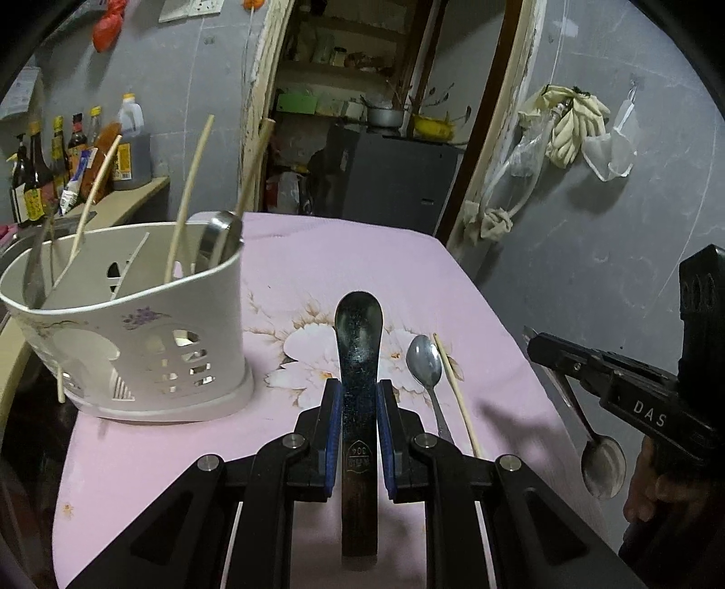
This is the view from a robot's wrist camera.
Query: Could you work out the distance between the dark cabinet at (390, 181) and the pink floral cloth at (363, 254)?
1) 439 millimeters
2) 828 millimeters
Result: 2
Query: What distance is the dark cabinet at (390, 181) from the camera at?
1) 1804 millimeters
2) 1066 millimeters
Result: 2
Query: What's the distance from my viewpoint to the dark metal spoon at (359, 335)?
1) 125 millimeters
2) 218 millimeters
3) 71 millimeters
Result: 1
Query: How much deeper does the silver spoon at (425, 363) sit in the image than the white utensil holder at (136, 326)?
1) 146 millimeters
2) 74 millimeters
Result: 1
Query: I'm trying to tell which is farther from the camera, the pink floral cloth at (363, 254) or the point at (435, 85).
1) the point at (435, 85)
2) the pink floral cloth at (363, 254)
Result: 1
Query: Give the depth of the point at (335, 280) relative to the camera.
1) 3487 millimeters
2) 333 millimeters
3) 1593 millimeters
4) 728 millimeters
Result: 2
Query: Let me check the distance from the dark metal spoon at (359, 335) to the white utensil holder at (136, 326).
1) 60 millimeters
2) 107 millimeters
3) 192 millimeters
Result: 2
